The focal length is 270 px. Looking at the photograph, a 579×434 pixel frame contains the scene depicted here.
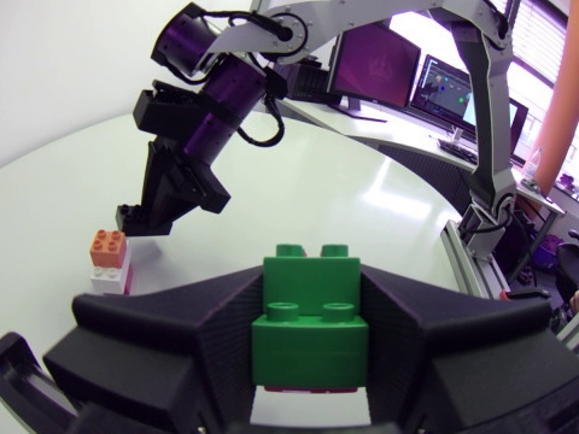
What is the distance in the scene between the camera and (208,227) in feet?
1.203

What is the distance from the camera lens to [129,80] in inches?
25.13

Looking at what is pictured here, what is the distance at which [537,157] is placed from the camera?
1199mm

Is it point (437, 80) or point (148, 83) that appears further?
point (437, 80)

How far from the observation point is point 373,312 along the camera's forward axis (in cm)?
6.7

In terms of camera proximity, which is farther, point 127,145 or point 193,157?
point 127,145

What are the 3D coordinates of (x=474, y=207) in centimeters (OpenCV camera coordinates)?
(31.8, -1.0, 39.5)

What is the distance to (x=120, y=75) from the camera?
594mm

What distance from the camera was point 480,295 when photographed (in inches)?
11.78

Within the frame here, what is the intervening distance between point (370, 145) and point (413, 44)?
751 mm

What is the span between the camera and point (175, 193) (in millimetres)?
226

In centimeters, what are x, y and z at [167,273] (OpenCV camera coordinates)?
(-13.8, 6.4, 28.3)

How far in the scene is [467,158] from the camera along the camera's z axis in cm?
125.7

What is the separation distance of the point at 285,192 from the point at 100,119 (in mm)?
580

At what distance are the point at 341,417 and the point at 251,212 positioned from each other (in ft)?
1.015

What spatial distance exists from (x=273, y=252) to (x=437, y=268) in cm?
26.8

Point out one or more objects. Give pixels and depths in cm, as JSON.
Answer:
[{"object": "top green brick", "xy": [311, 332], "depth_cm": 6.9}]

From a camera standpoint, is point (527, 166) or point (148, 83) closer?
point (148, 83)
